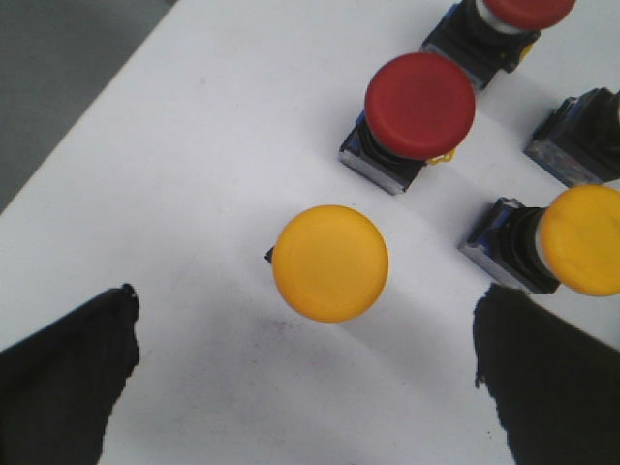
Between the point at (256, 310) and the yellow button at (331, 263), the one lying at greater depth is the point at (256, 310).
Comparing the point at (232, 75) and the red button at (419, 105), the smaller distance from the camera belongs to the red button at (419, 105).
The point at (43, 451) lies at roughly 8 cm from the camera.
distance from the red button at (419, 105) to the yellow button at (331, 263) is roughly 6 cm
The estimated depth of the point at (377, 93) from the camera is 16 cm.
